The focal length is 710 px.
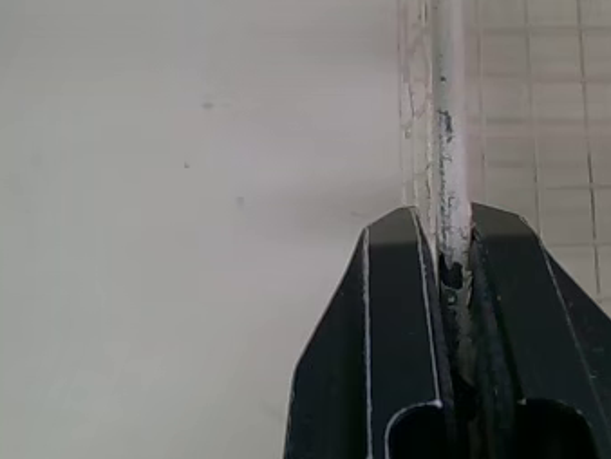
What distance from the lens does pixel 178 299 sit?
185 millimetres

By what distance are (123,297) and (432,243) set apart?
12.0 cm

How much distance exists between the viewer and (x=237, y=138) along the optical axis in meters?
0.188

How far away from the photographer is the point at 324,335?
73 mm

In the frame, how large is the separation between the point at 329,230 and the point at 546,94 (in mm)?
71

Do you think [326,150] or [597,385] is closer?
[597,385]

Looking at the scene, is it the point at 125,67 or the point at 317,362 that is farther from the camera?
the point at 125,67

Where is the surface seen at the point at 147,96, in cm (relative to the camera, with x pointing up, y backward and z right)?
(3.5, -19.0, -4.1)

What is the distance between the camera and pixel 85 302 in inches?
7.29

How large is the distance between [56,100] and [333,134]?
0.073 metres

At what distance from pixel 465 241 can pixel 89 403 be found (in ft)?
0.430

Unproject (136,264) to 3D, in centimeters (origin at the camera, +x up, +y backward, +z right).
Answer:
(-0.9, -18.6, -4.3)

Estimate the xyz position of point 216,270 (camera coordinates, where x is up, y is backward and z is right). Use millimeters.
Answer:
(-10, -185, -23)

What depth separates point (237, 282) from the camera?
18.5 cm

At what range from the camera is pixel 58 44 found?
19.2 cm

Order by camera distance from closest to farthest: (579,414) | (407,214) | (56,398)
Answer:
(579,414)
(407,214)
(56,398)

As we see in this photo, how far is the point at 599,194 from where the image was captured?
18.4 centimetres

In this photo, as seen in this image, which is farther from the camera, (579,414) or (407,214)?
(407,214)

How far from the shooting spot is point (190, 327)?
0.602ft

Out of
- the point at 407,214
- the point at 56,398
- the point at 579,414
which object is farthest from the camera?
the point at 56,398

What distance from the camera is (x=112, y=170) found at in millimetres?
188

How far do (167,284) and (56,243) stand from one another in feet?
0.099

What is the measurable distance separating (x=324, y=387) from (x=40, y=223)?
13.9 centimetres
